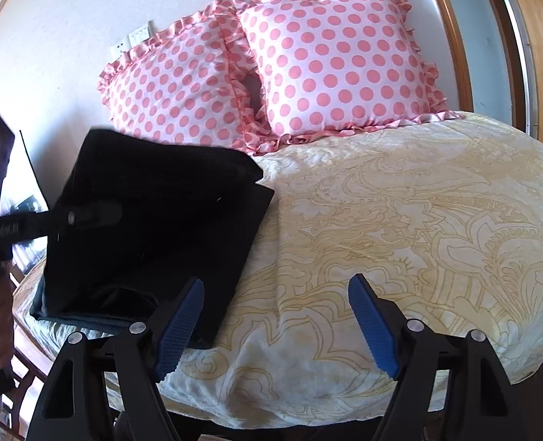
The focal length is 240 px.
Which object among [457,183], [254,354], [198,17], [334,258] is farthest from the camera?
[198,17]

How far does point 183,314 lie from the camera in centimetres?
8.7

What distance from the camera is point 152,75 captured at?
1.617ft

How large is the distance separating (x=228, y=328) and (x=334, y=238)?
0.11 m

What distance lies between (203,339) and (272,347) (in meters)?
0.04

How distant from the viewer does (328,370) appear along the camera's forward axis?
0.10 metres

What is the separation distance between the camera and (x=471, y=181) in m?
0.19

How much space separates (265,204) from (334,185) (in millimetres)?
83

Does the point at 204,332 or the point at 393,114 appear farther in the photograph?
the point at 393,114

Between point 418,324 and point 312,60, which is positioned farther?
point 312,60

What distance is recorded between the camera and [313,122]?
45.7 cm

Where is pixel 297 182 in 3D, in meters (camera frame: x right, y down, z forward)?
(0.034, -0.050, 0.307)

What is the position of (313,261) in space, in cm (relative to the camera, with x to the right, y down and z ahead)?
(3.1, 3.0, 17.2)

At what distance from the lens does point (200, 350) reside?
5.11 inches

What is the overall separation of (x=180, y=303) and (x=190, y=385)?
0.234ft

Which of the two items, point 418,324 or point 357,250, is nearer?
point 418,324

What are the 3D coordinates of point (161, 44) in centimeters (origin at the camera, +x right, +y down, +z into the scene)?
(-32.5, -50.7, 49.7)

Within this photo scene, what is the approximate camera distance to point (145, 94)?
513 millimetres

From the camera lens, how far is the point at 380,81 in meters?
0.38

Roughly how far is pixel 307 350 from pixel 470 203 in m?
0.19

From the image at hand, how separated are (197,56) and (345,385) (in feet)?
2.15

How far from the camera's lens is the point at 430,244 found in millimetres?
147

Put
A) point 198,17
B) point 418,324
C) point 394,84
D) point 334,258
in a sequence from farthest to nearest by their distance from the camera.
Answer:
1. point 198,17
2. point 394,84
3. point 334,258
4. point 418,324
